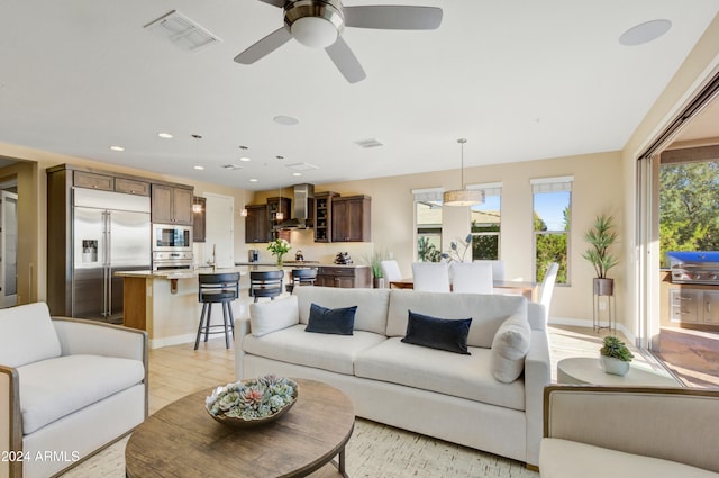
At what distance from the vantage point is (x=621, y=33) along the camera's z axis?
2.34m

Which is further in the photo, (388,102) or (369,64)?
(388,102)

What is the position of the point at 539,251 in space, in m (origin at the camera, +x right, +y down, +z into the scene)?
(3.13, 0.21, 5.77)

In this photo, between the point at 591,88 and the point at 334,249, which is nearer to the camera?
the point at 591,88

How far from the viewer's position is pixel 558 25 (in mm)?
2258

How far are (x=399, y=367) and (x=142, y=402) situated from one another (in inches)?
70.6

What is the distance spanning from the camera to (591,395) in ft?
4.60

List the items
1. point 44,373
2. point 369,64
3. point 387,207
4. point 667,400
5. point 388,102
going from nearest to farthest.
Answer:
1. point 667,400
2. point 44,373
3. point 369,64
4. point 388,102
5. point 387,207

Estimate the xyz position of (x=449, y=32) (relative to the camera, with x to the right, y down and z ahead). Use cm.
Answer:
(64, -145, 233)

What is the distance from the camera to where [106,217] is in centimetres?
546

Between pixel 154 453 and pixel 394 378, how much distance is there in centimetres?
144

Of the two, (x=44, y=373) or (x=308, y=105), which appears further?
(x=308, y=105)

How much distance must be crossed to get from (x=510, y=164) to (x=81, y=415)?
6.35 meters

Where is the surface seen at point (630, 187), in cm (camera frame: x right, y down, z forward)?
(370, -71, 453)

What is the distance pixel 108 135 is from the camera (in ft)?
14.6

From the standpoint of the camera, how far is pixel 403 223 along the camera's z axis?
6.99m

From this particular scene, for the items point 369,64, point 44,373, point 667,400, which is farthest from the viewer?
point 369,64

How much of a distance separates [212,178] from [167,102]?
13.3 feet

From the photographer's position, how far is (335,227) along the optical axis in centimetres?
761

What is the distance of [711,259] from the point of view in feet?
15.4

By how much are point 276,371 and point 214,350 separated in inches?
68.5

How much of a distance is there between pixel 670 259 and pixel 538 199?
2.01m

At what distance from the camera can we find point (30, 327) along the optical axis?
2.28 metres
